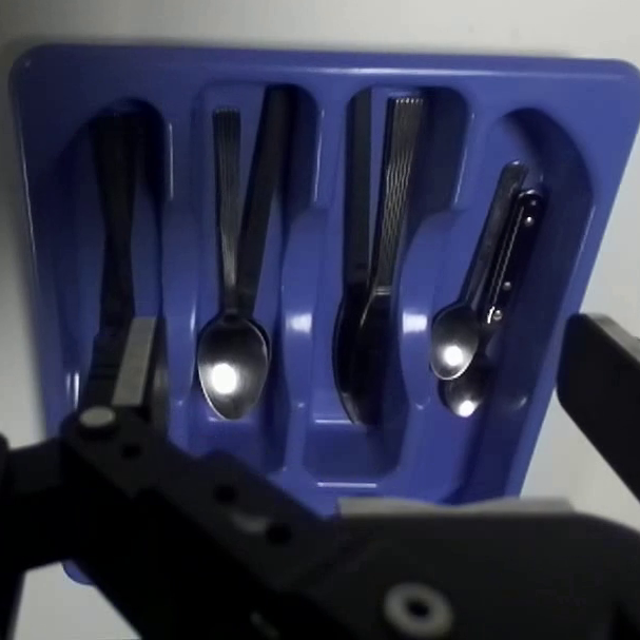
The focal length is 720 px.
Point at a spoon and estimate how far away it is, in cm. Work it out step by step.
Position in the image: (454, 330)
Edges: (442, 378), (500, 171)
Size in pixels = sqrt((500 - 442)^2 + (378 - 171)^2) = 215 px
Physical size ≈ 11.9 cm
Distance from the camera = focal length * physical size / size in pixels = 720 * 11.9 / 215 = 39.9 cm
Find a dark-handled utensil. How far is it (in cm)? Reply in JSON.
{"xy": [361, 332], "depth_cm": 40.3}
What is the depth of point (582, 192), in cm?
33.9
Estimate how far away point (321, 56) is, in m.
0.317
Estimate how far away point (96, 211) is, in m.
0.376
